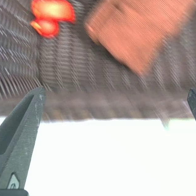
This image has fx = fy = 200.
Question: Let me know the depth of the small red toy located at [53, 9].
Answer: Depth: 26.3 centimetres.

Question: Which is farther from the spot the photo was taken from, the spot at pixel [94, 71] or the spot at pixel [139, 19]?
Answer: The spot at pixel [94, 71] is farther.

Question: Which one is closer to the lens, the spot at pixel [68, 133] or the spot at pixel [2, 67], in this image?
Answer: Should be the spot at pixel [2, 67].

Question: Which is closer: the spot at pixel [177, 172], the spot at pixel [7, 83]?
Answer: The spot at pixel [7, 83] is nearer the lens.

